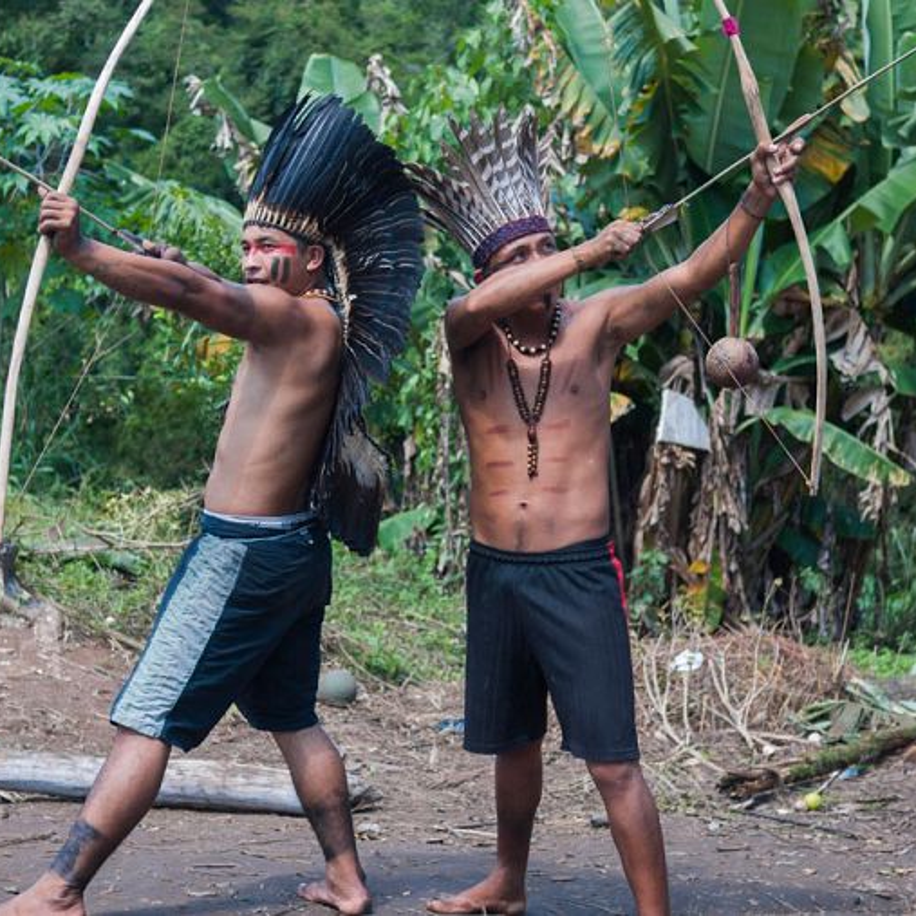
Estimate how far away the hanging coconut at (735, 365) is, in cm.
442.2
